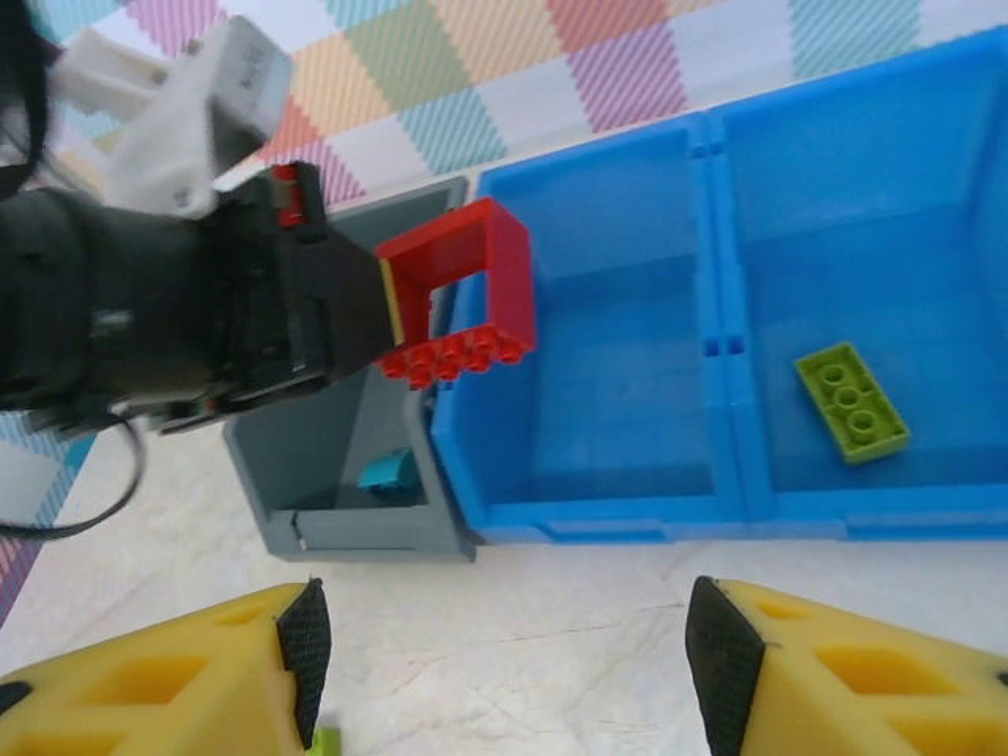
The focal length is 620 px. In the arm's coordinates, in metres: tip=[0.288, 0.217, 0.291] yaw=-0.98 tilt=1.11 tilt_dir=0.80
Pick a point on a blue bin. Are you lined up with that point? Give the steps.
Blue bin: pixel (596, 441)
Spot straight below the gripper: (732, 749)
Gap right in the picture ≈ -0.049 m
Gap up in the picture ≈ 0.178 m
Picture right, in the arm's axes = (cos(yaw), sin(yaw)) = (cos(-0.98), sin(-0.98)) = (0.557, -0.830)
Picture up, in the arm's axes = (-sin(yaw), cos(yaw)) = (0.830, 0.557)
Move = gap right × picture right + gap up × picture up = -0.049 × (0.557, -0.830) + 0.178 × (0.830, 0.557) = (0.120, 0.140) m
New position = tip + move = (0.288, 0.217) + (0.120, 0.140) = (0.408, 0.357) m
Distance to move = √(0.120² + 0.140²) = 0.184 m
Lined up (within 0.02 m)? 0.184 ≥ 0.02, so no
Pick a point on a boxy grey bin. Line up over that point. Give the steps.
Boxy grey bin: pixel (303, 452)
Spot straight below the gripper: (732, 749)
Gap right in the picture ≈ -0.255 m
Gap up in the picture ≈ 0.193 m
Picture right, in the arm's axes = (cos(yaw), sin(yaw)) = (cos(-0.98), sin(-0.98)) = (0.557, -0.830)
Picture up, in the arm's axes = (-sin(yaw), cos(yaw)) = (0.830, 0.557)
Move = gap right × picture right + gap up × picture up = -0.255 × (0.557, -0.830) + 0.193 × (0.830, 0.557) = (0.018, 0.319) m
New position = tip + move = (0.288, 0.217) + (0.018, 0.319) = (0.306, 0.536) m
Distance to move = √(0.018² + 0.319²) = 0.320 m
Lined up already (within 0.02 m)? 0.320 ≥ 0.02, so no
